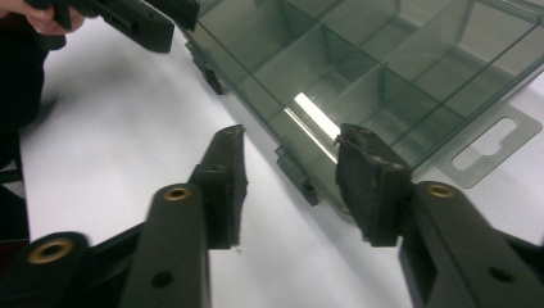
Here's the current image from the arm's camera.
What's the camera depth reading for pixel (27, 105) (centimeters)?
28.1 cm

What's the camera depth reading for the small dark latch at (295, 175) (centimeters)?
14.1 cm

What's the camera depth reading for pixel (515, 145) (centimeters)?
11.4 cm

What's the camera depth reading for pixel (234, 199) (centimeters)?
8.0 cm

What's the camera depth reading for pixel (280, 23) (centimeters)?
20.8 cm

